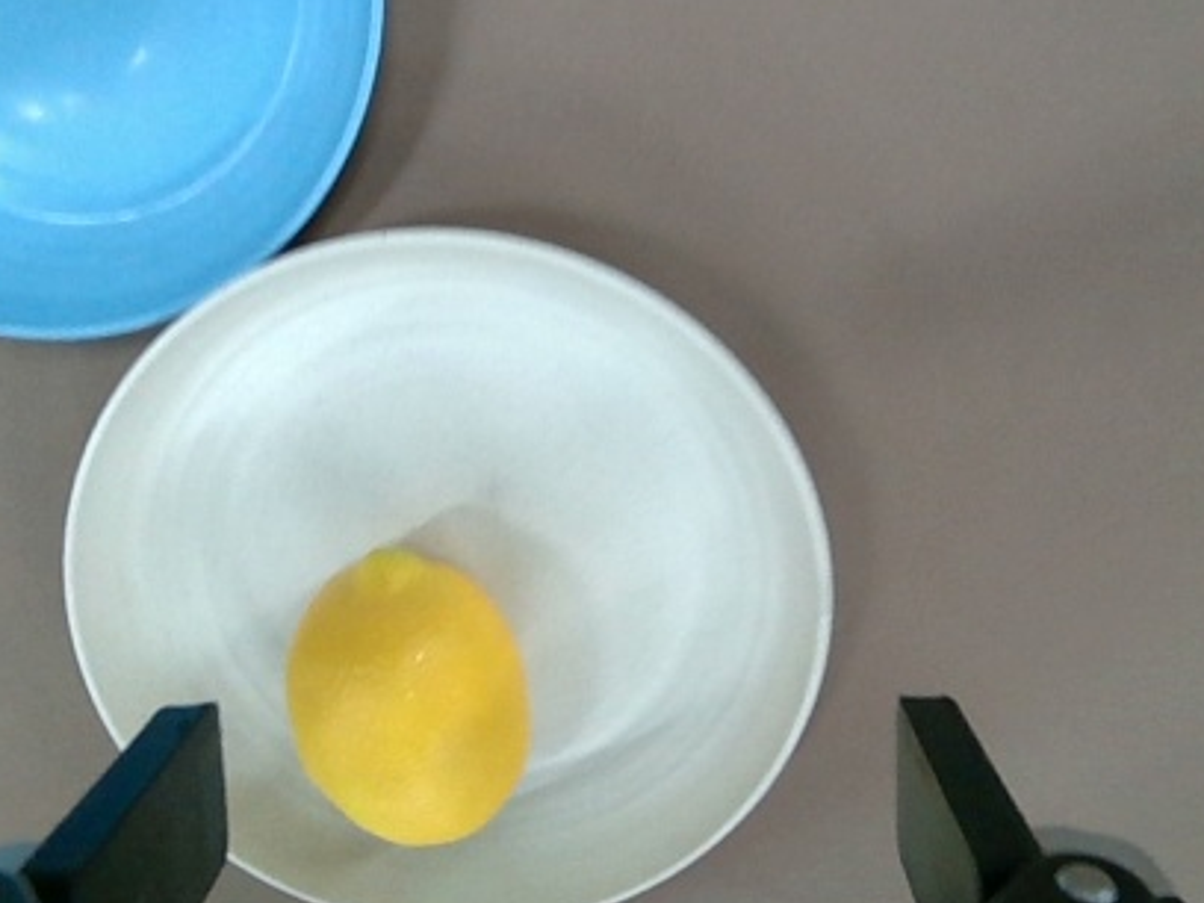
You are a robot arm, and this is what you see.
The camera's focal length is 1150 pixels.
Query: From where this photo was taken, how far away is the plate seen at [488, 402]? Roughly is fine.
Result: 0.34m
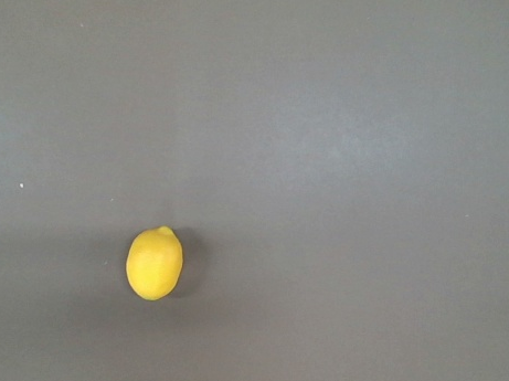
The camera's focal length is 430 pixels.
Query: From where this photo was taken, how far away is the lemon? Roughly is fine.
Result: 0.49m
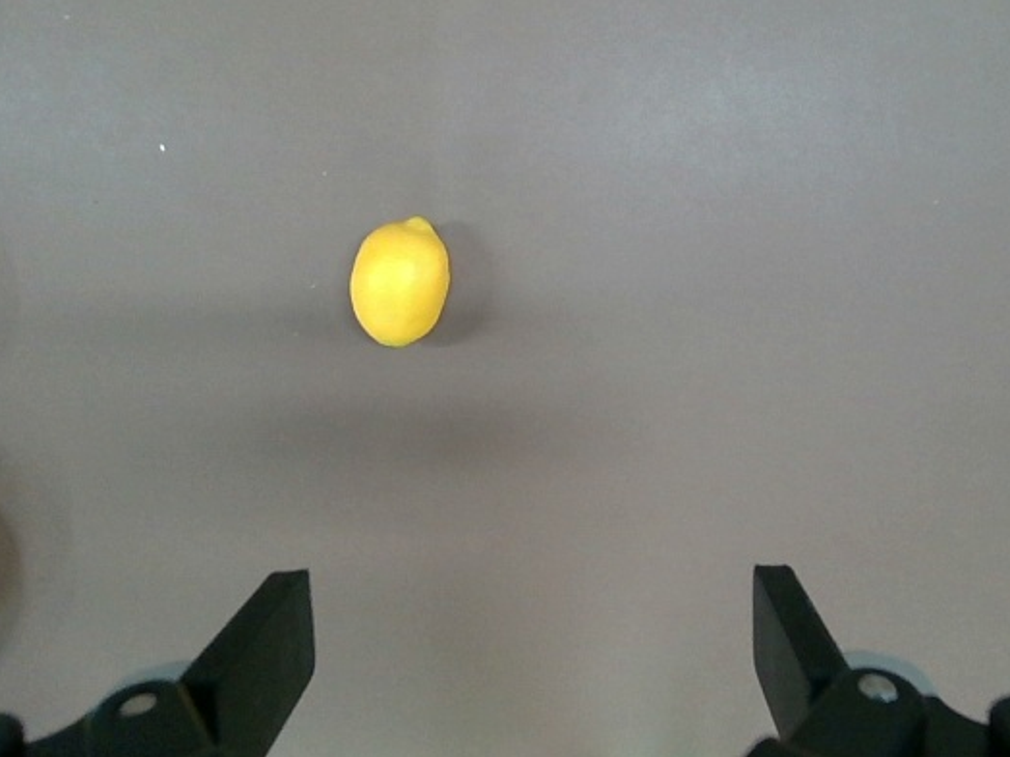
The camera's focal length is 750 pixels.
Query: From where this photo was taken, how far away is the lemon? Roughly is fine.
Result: 0.49m
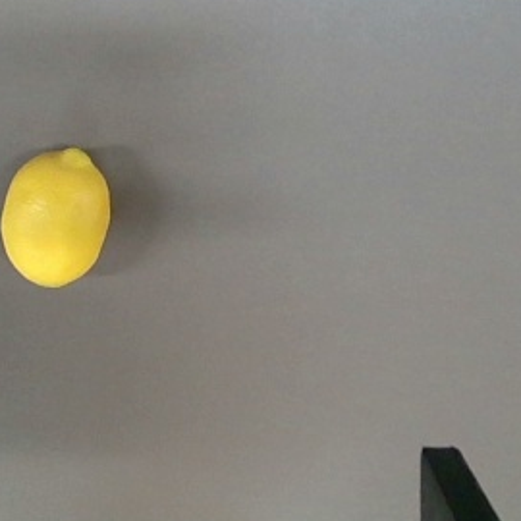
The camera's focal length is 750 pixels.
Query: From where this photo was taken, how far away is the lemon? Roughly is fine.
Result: 0.45m
